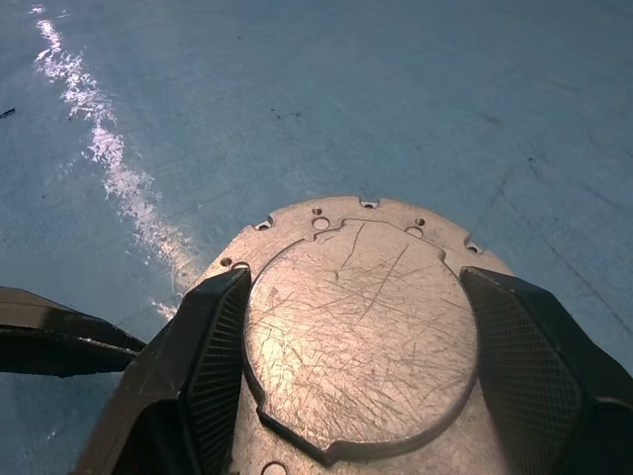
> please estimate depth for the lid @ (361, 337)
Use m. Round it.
0.09
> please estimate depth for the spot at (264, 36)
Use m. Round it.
0.28
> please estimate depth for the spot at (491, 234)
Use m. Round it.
0.18
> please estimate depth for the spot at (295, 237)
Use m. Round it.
0.12
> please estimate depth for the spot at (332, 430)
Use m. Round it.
0.08
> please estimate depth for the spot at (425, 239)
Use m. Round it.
0.12
